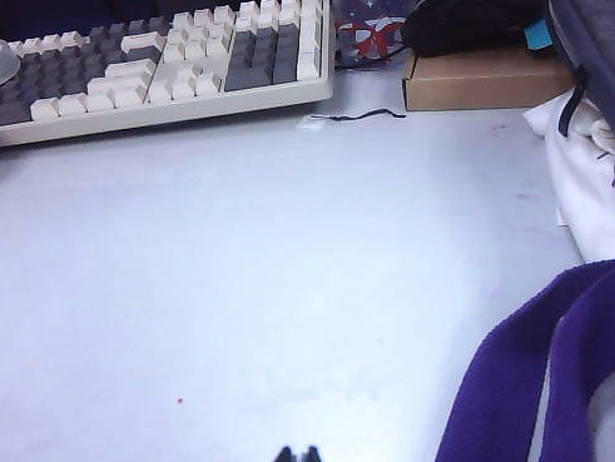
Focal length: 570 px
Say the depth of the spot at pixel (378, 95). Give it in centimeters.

Its depth is about 48.9 centimeters.

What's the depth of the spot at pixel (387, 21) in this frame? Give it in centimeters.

The depth is 50.8 centimeters.

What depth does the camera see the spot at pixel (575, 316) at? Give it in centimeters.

Maybe 22.0 centimeters.

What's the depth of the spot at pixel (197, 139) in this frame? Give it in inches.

19.0 inches or so.

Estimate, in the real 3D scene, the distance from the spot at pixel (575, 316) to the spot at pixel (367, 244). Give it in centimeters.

Around 14.0 centimeters, point to point.

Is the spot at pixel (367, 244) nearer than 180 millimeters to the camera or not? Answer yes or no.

No.

